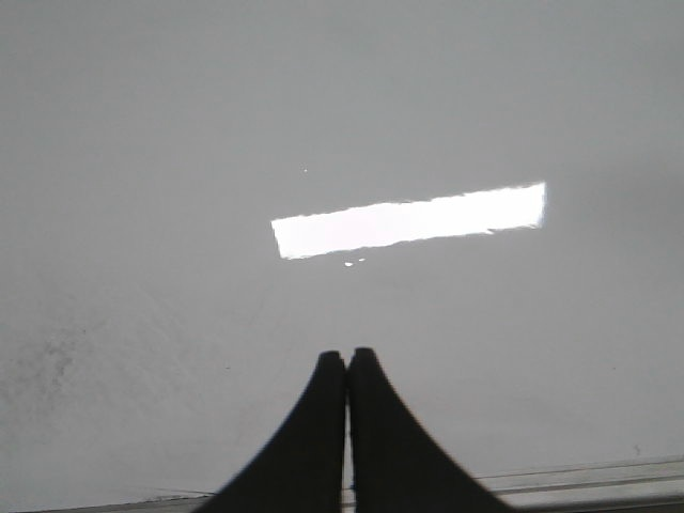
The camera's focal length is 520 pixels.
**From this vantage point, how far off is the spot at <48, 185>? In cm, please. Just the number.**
39.3

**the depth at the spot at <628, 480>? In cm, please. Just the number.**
26.7

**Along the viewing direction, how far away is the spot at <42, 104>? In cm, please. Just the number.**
42.5

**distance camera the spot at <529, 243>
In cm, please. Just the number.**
32.5

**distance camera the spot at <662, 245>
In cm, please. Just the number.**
31.0

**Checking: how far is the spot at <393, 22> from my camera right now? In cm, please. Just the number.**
39.9

